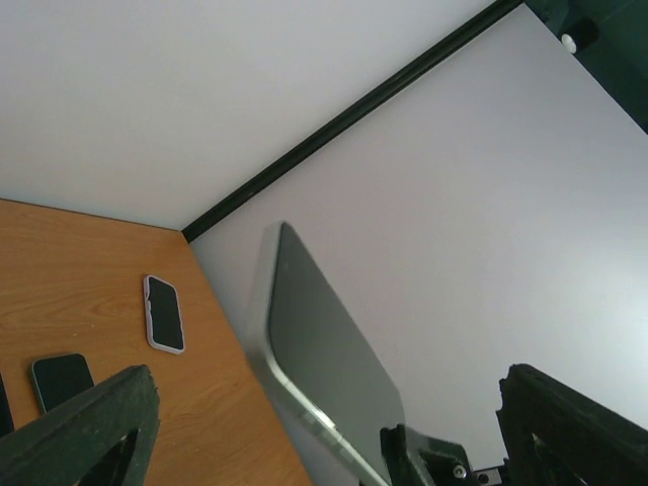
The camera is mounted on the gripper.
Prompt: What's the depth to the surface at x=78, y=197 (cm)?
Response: 67.3

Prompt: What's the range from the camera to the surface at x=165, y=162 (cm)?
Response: 72.3

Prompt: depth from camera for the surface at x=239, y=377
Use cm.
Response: 82.7

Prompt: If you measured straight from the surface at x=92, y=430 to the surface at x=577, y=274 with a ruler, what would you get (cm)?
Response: 88.6

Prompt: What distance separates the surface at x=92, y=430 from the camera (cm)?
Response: 7.0

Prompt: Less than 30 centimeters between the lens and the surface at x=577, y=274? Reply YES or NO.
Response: NO

